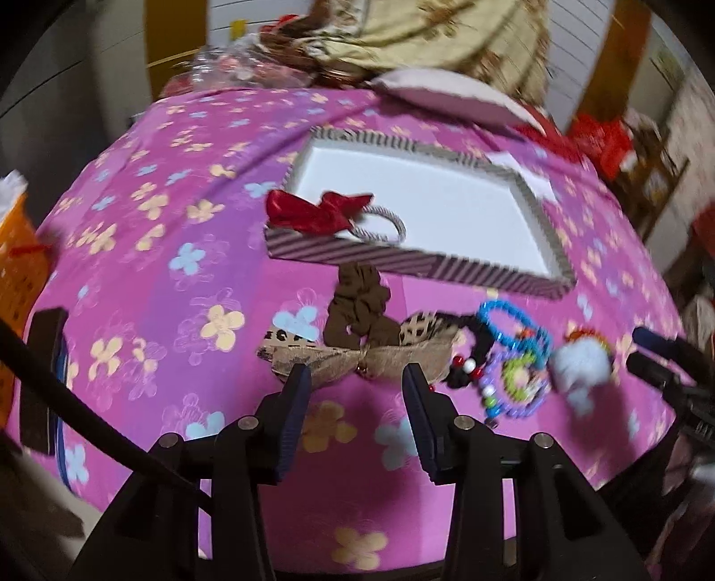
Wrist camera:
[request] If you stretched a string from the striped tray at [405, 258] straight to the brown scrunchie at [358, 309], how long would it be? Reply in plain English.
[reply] They're about 65 millimeters apart.
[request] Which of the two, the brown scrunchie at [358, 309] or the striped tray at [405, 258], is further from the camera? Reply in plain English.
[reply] The striped tray is the more distant one.
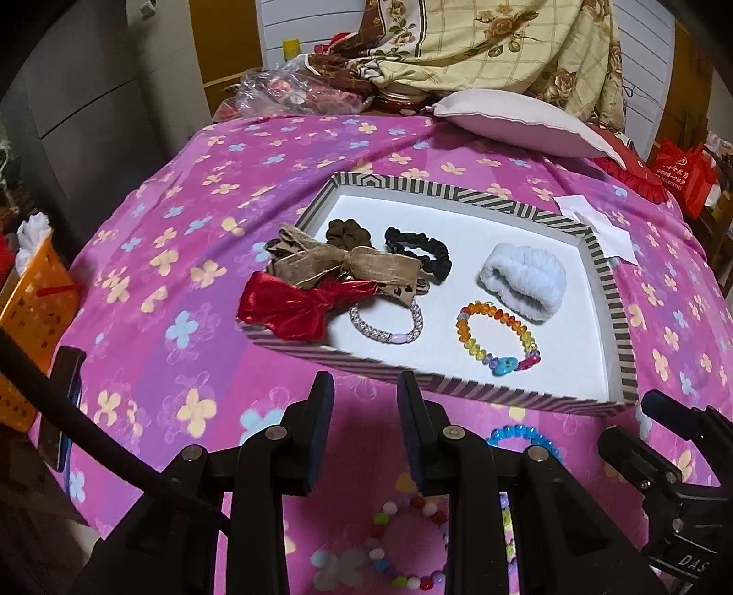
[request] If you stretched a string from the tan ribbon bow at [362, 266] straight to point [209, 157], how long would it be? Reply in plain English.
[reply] They're about 487 millimeters apart.
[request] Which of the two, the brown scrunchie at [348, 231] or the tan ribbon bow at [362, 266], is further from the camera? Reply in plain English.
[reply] The brown scrunchie is the more distant one.
